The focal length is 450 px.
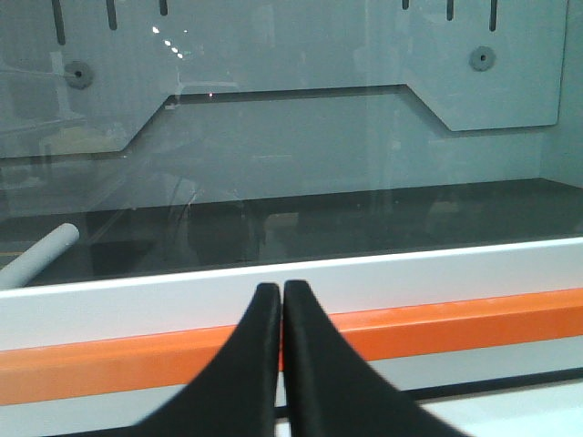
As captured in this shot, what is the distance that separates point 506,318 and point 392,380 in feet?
0.279

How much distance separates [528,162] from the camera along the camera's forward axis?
1.080 m

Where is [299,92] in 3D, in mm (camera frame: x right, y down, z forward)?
(38, -229, 961)

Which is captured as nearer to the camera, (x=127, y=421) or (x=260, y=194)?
(x=127, y=421)

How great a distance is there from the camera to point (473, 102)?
1.009 metres

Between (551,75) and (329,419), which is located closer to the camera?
(329,419)

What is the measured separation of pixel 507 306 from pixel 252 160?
2.444ft

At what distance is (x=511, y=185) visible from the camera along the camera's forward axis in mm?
1029

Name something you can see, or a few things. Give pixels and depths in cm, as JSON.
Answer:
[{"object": "tube", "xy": [41, 256], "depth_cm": 61.9}, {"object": "orange bar", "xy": [474, 319], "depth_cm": 28.6}]

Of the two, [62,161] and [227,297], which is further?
[62,161]

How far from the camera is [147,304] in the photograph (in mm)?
276

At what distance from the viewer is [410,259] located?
29.3cm

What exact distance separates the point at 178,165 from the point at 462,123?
644 millimetres

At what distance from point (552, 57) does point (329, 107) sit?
51.7cm

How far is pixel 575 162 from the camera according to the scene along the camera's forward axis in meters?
0.995

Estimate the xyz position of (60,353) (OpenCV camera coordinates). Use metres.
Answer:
(-0.131, 0.092, 0.266)

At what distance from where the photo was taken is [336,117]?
990mm

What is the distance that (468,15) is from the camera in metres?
0.960
